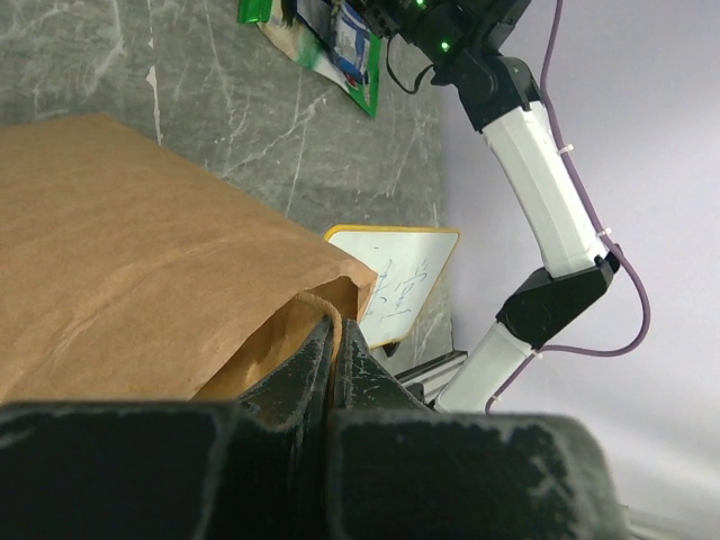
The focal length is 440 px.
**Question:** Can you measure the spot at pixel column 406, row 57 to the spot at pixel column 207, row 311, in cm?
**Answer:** 80.2

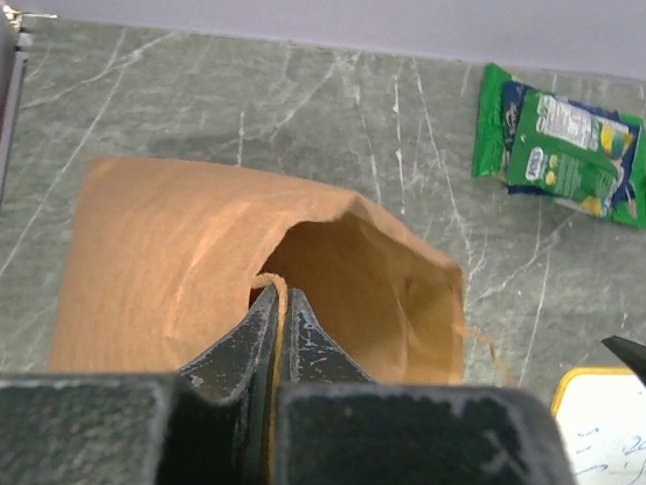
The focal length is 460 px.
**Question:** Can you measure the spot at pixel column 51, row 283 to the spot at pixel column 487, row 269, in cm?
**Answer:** 55.3

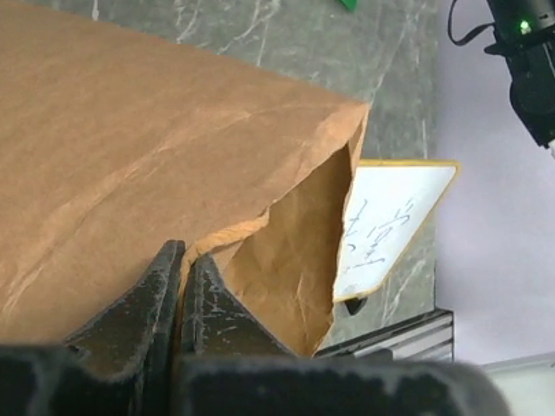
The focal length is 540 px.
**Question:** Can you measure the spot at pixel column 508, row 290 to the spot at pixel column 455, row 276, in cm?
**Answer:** 8.9

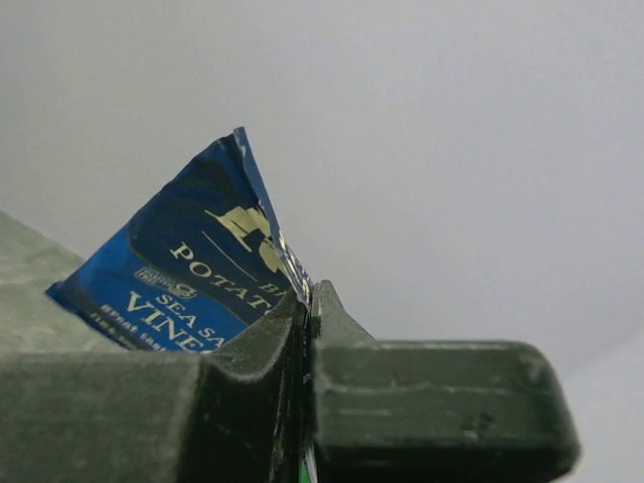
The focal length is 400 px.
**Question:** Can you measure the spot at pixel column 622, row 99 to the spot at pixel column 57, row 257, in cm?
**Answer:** 82.4

